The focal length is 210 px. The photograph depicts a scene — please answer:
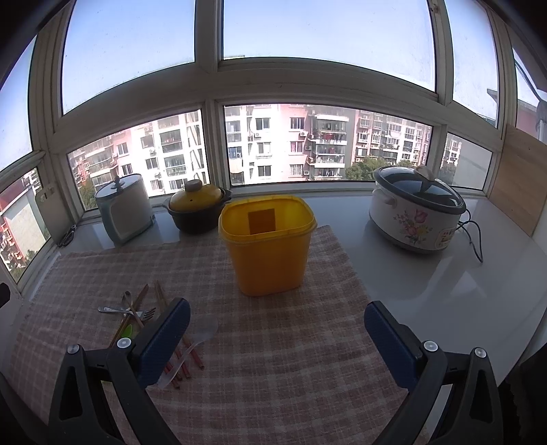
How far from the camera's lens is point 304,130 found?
62.2 centimetres

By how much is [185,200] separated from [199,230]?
0.09 m

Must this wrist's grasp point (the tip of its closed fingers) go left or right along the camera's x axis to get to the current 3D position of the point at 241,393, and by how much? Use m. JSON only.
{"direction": "left", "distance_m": 0.047}

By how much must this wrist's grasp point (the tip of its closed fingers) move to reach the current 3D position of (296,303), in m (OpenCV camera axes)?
(0.035, 0.076, 0.223)

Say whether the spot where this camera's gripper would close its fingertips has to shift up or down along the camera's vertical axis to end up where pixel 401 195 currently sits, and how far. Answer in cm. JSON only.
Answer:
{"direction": "up", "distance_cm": 12.9}

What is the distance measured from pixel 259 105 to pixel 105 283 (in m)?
0.66

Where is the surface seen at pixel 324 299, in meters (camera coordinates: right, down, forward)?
(0.087, 0.108, 0.358)

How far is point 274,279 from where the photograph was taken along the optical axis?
341mm

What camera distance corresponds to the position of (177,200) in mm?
494

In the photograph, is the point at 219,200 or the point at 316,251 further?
the point at 219,200

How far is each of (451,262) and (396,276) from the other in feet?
0.70

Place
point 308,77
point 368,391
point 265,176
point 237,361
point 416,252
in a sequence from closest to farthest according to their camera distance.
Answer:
1. point 368,391
2. point 237,361
3. point 416,252
4. point 308,77
5. point 265,176

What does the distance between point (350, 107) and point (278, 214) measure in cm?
49.4

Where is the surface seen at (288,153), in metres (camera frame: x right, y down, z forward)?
(0.043, -0.286, 0.664)

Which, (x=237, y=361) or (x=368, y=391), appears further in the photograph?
(x=237, y=361)

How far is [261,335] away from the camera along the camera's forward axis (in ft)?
0.99

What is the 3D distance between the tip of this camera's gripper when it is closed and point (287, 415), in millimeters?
204

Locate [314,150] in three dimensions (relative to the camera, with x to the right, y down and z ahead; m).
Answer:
(0.132, -0.301, 0.669)

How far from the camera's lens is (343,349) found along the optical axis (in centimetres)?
27.5

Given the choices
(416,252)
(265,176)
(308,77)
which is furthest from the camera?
(265,176)

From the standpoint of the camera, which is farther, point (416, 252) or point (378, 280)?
point (416, 252)

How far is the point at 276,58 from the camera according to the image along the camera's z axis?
0.46 meters

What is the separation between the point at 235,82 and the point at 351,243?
20.89 inches

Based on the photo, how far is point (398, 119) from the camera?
1.993 ft

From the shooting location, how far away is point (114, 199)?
1.412ft

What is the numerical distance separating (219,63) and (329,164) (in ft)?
1.67

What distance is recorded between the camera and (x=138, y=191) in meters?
0.50
